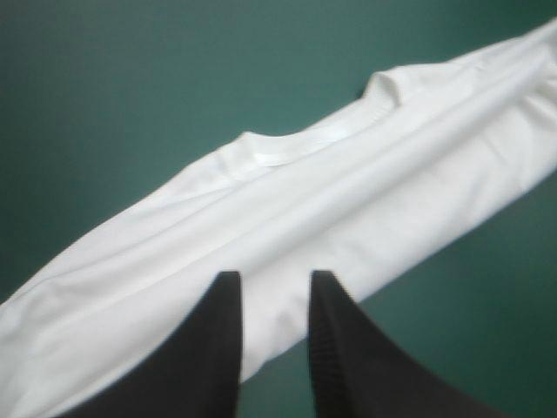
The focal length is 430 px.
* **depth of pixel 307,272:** 31.6 centimeters.
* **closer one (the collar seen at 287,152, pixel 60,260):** Pixel 60,260.
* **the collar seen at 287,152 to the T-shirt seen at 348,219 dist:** 7.0 centimeters.
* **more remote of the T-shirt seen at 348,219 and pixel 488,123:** Pixel 488,123.
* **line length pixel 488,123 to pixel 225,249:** 26.2 centimeters.
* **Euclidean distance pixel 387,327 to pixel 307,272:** 7.4 centimeters.
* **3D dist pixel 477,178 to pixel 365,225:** 11.4 centimeters.
